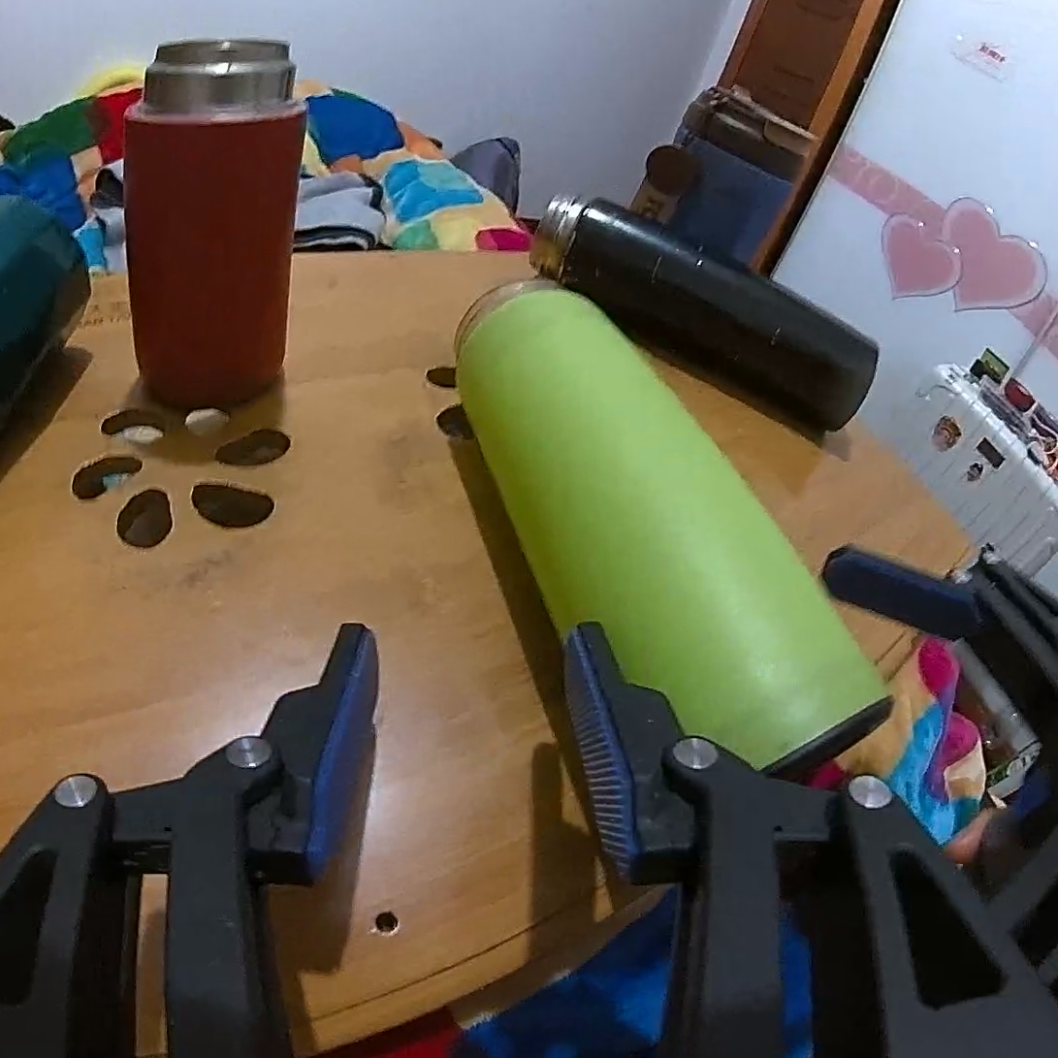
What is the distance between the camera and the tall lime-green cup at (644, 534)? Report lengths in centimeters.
I'd estimate 13.5 centimeters.
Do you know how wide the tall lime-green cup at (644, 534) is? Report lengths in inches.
Probably around 2.4 inches.
